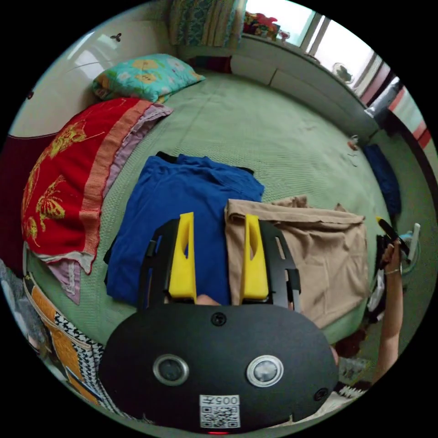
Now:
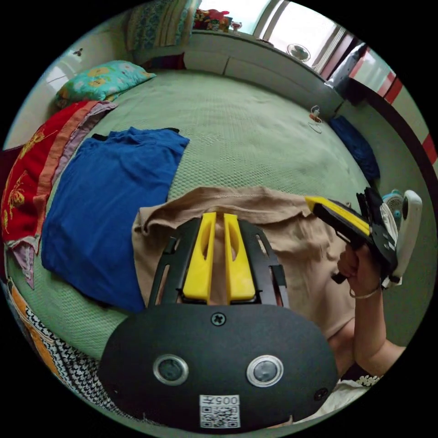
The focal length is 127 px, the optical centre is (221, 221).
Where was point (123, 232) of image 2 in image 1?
[221, 279]
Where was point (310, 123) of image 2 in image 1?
[349, 154]
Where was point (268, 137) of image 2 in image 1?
[320, 184]
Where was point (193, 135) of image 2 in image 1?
[266, 181]
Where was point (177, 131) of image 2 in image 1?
[252, 173]
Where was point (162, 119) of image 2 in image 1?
[231, 148]
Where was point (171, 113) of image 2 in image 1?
[238, 141]
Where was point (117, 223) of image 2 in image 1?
[215, 272]
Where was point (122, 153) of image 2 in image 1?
[207, 195]
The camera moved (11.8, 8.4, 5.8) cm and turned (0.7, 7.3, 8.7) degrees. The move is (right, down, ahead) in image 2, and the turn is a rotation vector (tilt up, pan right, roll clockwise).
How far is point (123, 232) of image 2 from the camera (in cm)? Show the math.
Same point in image 1: (221, 279)
Lens distortion: too large to triangulate
Depth ≈ 13.7 cm
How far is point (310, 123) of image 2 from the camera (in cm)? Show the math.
Same point in image 1: (349, 154)
Lens distortion: too large to triangulate
Depth ≈ 57.9 cm
